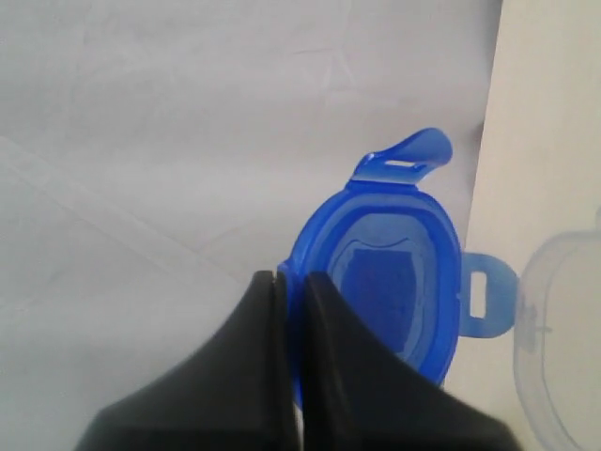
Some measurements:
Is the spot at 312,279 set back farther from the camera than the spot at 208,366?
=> Yes
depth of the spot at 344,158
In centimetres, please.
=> 50.5 cm
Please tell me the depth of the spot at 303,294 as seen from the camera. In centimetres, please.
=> 10.2 cm
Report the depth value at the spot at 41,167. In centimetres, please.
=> 46.5 cm
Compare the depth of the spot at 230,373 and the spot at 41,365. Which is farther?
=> The spot at 41,365
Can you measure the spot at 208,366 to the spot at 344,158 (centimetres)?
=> 44.5 cm
